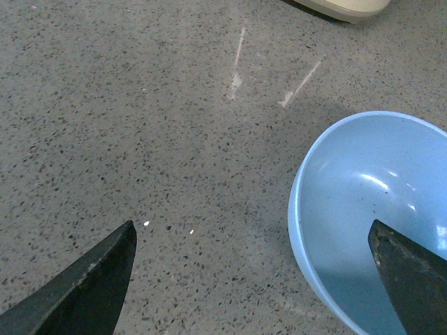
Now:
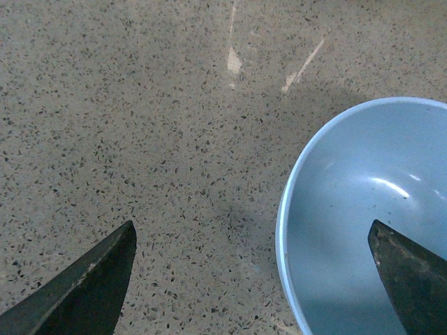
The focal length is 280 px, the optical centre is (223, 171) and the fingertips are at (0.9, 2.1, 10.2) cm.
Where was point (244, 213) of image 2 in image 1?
[257, 201]
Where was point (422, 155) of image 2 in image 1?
[399, 157]
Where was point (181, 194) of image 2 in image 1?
[207, 184]
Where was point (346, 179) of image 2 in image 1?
[339, 176]
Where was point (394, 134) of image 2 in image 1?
[378, 140]
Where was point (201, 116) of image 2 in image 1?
[223, 122]
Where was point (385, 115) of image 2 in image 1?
[370, 125]
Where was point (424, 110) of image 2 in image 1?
[399, 122]
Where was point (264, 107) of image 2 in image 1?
[273, 116]
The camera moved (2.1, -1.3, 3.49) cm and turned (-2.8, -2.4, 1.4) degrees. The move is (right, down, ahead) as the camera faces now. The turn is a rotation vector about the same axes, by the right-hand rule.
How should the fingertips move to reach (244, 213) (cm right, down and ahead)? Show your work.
Match in image 1: (257, 201)
Lens distortion: small
With the camera's turn undone = (257, 201) rotated by (2.8, 2.4, -1.4) degrees = (269, 186)
Parallax in y = 186 − 213 = -27 px
Pixels from centre = 186 − 171 = 15 px
Depth = (focal length × move down − pixels from centre × move ahead) / parallax = (280 × (-1.3) − 15 × 3.49) / (-27) = (-364 − 52.35) / (-27) = -416.35 / (-27) = 15.4 cm
Right of the camera = (x − centre x) × depth / focal length = (244 − 223) × 15.4 / 280 = 1.2 cm
Down from the camera = (y − centre y) × depth / focal length = (213 − 171) × 15.4 / 280 = 2.3 cm
Offset = (right, down, depth) − fingertips = (1.2, 2.3, 15.4) − (0.9, 2.1, 10.2) = (0.3, 0.2, 5.2) cm
Would closing now pinch that exact spot? no
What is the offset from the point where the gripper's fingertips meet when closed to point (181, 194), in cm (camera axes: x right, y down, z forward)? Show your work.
Match in image 1: (207, 184)
Lens distortion: small
With the camera's turn undone = (207, 184) rotated by (2.8, 2.4, -1.4) degrees = (219, 171)
Parallax in x = 219 − 181 = 38 px
Pixels from centre = 219 − 223 = -4 px
Depth = (focal length × move right − pixels from centre × move ahead) / parallax = (280 × 2.1 − (-4) × 3.49) / 38 = (588 − (-13.96)) / 38 = 601.96 / 38 = 15.8 cm
Right of the camera = (x − centre x) × depth / focal length = (181 − 223) × 15.8 / 280 = -2.4 cm
Down from the camera = (y − centre y) × depth / focal length = (194 − 171) × 15.8 / 280 = 1.3 cm
Offset = (right, down, depth) − fingertips = (-2.4, 1.3, 15.8) − (0.9, 2.1, 10.2) = (-3.3, -0.8, 5.6) cm
Would closing now pinch that exact spot? no
